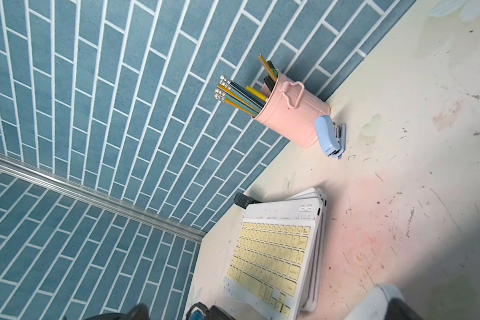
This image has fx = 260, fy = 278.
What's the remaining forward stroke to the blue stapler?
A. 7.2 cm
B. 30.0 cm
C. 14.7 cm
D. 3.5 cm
B. 30.0 cm
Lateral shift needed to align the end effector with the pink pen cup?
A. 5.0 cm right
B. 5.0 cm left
A. 5.0 cm right
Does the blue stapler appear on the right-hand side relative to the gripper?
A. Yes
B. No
A. Yes
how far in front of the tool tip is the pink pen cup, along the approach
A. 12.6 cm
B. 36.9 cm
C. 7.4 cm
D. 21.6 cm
B. 36.9 cm
